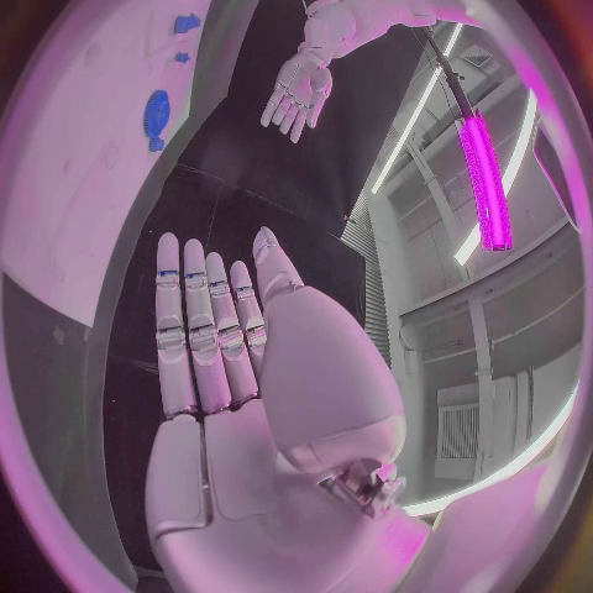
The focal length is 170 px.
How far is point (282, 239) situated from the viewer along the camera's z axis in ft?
2.969
